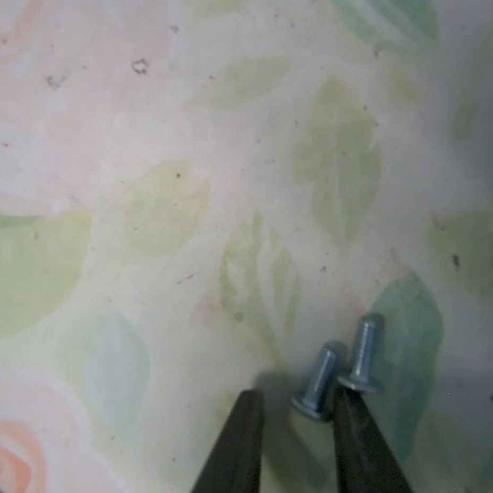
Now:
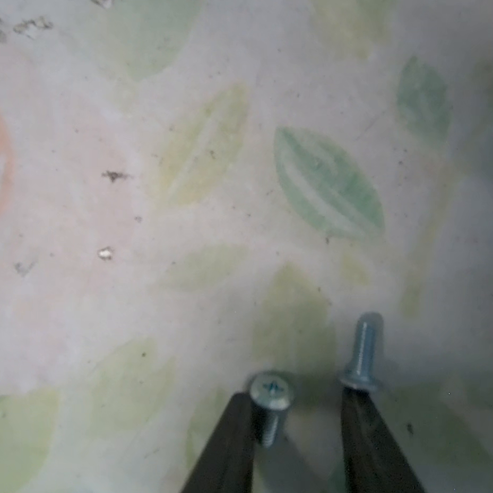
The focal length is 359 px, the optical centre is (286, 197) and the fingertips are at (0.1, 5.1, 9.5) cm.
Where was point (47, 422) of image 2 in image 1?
[79, 244]
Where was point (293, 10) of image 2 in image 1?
out of view
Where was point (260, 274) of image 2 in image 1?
[303, 91]
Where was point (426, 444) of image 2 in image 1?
[473, 276]
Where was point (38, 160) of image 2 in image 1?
out of view
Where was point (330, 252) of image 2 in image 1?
[379, 67]
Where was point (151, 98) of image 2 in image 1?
out of view
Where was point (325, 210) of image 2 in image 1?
[374, 20]
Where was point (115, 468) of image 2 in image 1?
[148, 293]
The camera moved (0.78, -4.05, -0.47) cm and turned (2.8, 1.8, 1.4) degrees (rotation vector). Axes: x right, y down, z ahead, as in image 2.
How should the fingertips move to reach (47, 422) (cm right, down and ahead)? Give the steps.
In image 1: (79, 244)
Lens distortion: small, but non-square pixels can throw off triangulation
Depth by eye ~ 10.0 cm
Right of the camera ~ -6.7 cm
Down from the camera ~ 5.9 cm
From the fingertips = (right, down, depth) - fingertips = (-6.7, 5.9, 10.0) - (0.1, 5.1, 9.5) = (-6.8, 0.8, 0.5) cm
Is that point where the fingertips would close? no
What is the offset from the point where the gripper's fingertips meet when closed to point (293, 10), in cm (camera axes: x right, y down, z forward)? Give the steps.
In image 1: out of view, so can't triangulate
Depth by eye ~ 9.6 cm
Right of the camera ~ 0.2 cm
Down from the camera ~ -4.6 cm
From the fingertips = (right, down, depth) - fingertips = (0.2, -4.6, 9.6) - (0.1, 5.1, 9.5) = (0.1, -9.7, 0.1) cm
Is that point where the fingertips would close? no
